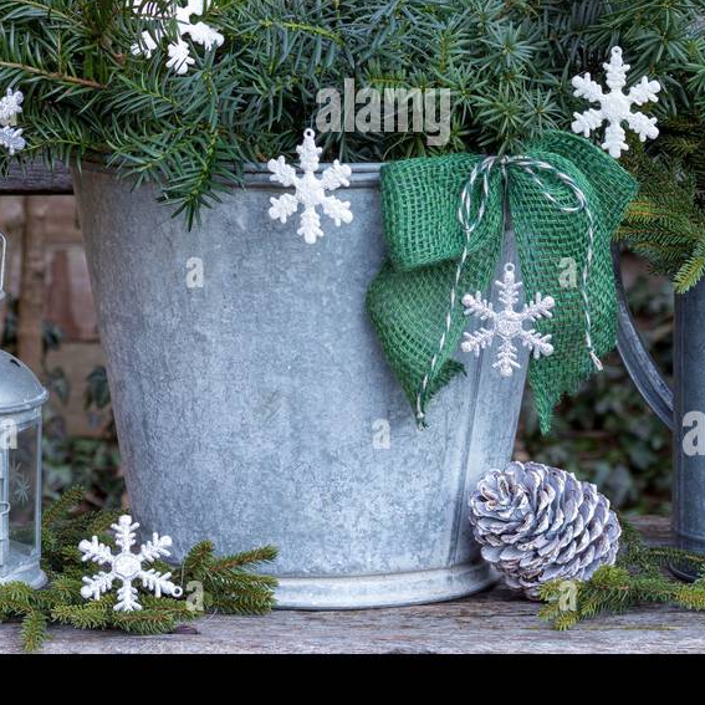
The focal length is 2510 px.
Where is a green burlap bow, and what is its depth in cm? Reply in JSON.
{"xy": [468, 258], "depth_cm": 147.2}
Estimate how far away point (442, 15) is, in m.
1.503
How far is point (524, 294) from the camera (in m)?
1.489
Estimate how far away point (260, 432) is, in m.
1.500
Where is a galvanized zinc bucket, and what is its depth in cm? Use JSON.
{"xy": [285, 398], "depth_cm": 149.4}
